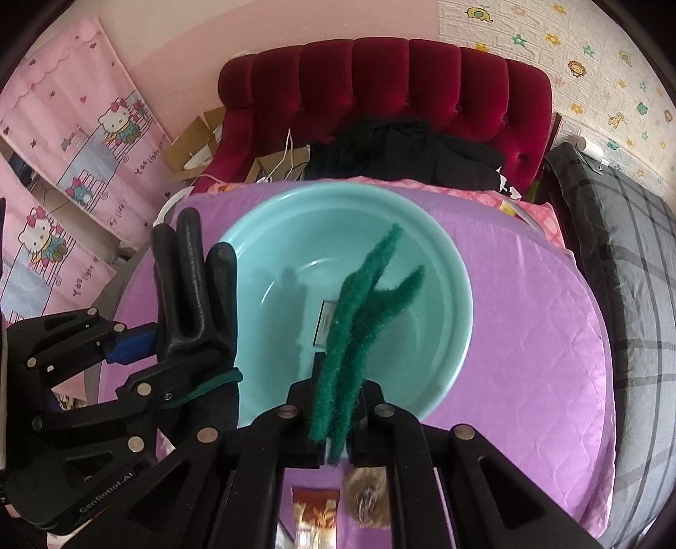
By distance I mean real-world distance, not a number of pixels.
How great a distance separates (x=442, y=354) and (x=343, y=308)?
0.531 feet

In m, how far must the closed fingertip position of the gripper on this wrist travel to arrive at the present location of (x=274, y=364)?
0.188

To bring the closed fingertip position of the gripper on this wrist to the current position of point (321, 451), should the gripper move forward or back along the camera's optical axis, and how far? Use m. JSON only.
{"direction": "back", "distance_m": 0.061}

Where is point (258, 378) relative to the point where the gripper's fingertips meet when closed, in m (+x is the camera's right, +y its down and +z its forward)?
(-0.084, 0.059, 0.141)

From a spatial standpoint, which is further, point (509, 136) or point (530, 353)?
point (509, 136)

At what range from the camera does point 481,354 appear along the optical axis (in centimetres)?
26.1

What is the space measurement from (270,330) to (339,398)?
263mm

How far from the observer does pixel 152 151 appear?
97.8cm

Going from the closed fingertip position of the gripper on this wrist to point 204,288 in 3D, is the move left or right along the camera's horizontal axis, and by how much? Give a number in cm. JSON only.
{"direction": "left", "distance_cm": 6.6}

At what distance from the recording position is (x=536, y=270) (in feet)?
0.921

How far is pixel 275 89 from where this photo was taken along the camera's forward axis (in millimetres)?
703

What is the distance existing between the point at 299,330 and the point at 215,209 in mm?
278

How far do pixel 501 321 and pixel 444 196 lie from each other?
0.691 feet

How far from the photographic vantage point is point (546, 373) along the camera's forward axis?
0.227 metres

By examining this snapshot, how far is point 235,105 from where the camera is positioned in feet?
2.520

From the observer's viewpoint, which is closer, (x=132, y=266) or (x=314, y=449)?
(x=314, y=449)

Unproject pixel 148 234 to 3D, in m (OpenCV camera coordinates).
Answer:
(-0.968, -0.305, 1.082)

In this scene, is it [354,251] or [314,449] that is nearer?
[314,449]

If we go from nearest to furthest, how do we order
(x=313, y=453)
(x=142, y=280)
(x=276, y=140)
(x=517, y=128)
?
(x=313, y=453) → (x=142, y=280) → (x=517, y=128) → (x=276, y=140)

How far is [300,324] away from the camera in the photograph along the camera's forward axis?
1.033 ft

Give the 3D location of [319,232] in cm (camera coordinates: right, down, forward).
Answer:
(-1.8, -7.5, 31.6)

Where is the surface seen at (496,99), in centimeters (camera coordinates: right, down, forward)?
(53.3, -63.2, 54.3)

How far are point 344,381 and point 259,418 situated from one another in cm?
3.3

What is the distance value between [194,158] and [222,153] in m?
0.244

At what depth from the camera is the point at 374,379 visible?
0.274 m

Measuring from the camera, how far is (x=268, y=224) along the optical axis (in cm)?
28.9

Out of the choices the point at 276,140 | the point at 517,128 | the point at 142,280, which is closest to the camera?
the point at 142,280
